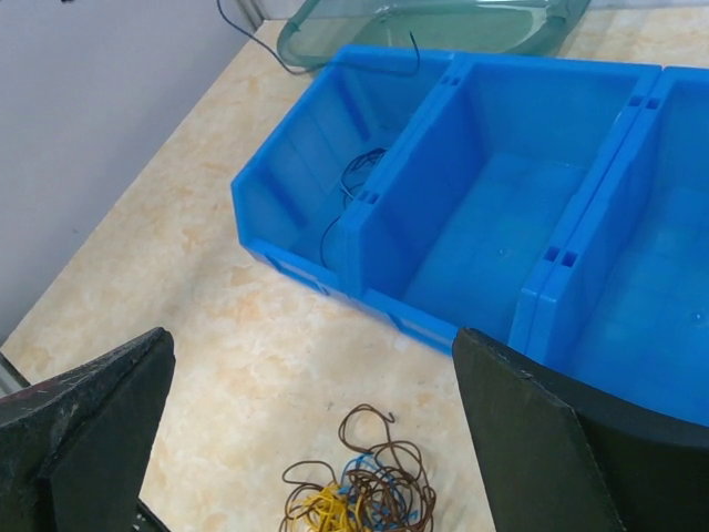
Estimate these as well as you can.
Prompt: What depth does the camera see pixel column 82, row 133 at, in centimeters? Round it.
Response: 71 centimeters

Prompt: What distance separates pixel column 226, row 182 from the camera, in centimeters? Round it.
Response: 66 centimeters

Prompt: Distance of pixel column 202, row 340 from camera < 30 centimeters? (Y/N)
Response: N

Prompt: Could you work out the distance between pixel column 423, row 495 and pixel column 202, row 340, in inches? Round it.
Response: 11 inches

